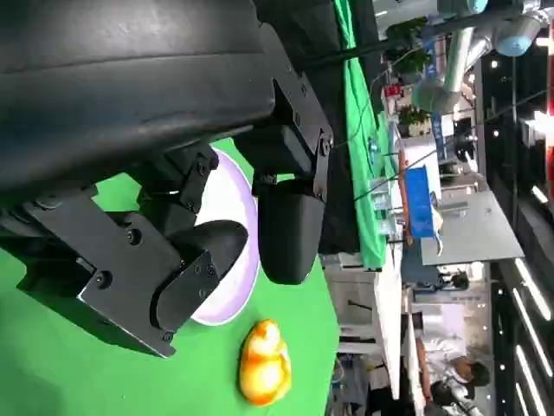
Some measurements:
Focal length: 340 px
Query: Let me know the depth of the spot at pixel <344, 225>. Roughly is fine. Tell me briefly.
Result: About 107 centimetres.
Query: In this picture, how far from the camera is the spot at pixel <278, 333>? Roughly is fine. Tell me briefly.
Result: Somewhere near 46 centimetres.
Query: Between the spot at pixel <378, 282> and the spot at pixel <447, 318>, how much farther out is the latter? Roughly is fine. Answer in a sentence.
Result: The spot at pixel <447, 318> is 289 centimetres farther back.
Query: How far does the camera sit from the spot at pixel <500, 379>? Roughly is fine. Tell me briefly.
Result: Somewhere near 392 centimetres.
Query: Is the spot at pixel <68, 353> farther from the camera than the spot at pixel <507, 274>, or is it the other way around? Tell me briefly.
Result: The spot at pixel <507, 274>, I'd say.
